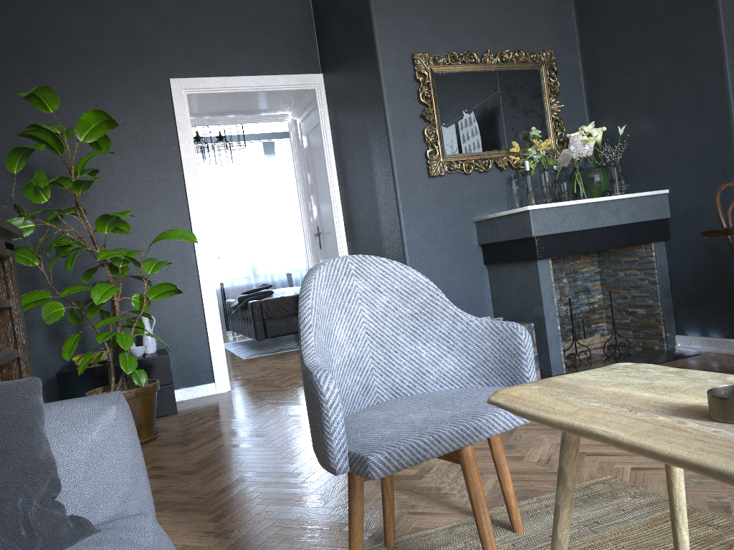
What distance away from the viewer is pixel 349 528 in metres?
1.43

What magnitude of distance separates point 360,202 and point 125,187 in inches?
64.6

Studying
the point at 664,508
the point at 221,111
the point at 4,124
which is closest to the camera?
the point at 664,508

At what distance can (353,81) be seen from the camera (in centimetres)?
430

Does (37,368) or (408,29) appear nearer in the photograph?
(408,29)

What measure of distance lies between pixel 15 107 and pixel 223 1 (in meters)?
1.63

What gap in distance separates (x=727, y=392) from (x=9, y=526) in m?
0.98

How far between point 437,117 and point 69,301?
241cm

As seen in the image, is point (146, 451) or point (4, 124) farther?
point (4, 124)

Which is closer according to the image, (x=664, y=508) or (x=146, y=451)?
(x=664, y=508)

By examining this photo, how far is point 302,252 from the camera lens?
9532mm

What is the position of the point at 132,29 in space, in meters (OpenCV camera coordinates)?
(-1.65, -1.80, 4.47)

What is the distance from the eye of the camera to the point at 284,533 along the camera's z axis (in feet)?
6.35

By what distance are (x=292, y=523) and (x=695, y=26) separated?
3331mm

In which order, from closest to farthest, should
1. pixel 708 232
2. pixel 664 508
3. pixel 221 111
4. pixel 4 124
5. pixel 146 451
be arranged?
1. pixel 664 508
2. pixel 708 232
3. pixel 146 451
4. pixel 4 124
5. pixel 221 111

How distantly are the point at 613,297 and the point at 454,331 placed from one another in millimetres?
2865

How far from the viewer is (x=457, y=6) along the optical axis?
4053 mm

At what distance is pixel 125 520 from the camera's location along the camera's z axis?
1.07 m

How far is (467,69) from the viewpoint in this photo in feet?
13.2

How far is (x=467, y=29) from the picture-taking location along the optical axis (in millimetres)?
4075

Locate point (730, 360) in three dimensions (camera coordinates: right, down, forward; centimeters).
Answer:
(193, 40, 338)

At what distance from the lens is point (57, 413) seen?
3.85 ft

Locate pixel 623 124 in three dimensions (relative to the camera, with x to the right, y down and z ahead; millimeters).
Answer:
(1650, -1034, 4082)
